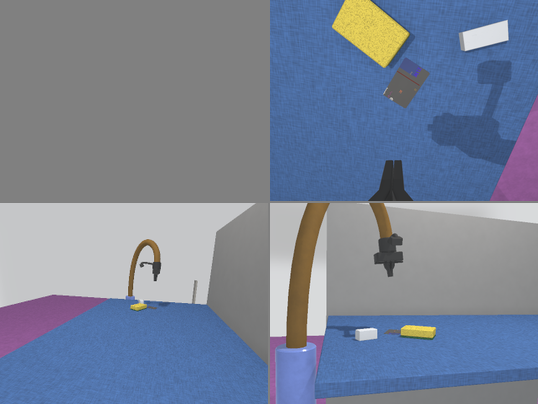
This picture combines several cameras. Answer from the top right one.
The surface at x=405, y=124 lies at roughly 337 mm from the camera.
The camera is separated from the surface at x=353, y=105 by 335 mm.
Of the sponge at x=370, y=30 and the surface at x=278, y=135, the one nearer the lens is the sponge at x=370, y=30.
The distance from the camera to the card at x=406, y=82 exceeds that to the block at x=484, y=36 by 69 mm.
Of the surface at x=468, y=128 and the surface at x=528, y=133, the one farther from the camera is the surface at x=528, y=133.
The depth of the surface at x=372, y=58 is 266 mm.
